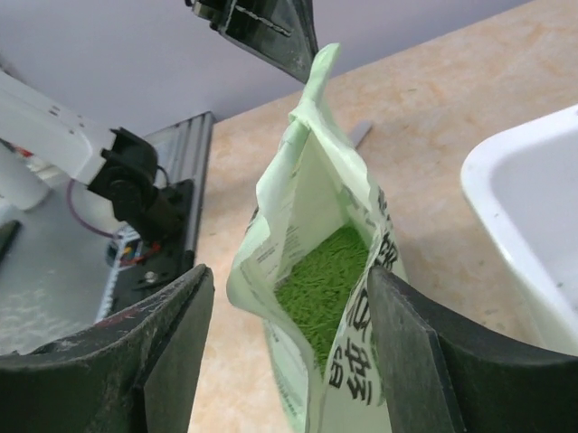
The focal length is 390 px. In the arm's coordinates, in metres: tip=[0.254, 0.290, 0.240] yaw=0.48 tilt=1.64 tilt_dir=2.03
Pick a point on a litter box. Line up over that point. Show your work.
Litter box: pixel (575, 178)
Spot straight below the gripper: below the picture
Offset right in the picture: about 0.169 m
Offset up in the picture: about 0.119 m
Picture right, in the arm's axes = (cos(yaw), sin(yaw)) = (cos(0.48), sin(0.48)) = (0.887, 0.462)
Picture up, in the arm's axes = (-sin(yaw), cos(yaw)) = (-0.462, 0.887)
Move = offset right * picture right + offset up * picture up = 0.169 * (0.887, 0.462) + 0.119 * (-0.462, 0.887) = (0.095, 0.184) m
Target = tip + move = (0.254, 0.290) + (0.095, 0.184) = (0.349, 0.474) m
Length of the move = sqrt(0.095^2 + 0.184^2) = 0.207 m
Lined up before the move (within 0.02 m)? 0.207 >= 0.02, so no
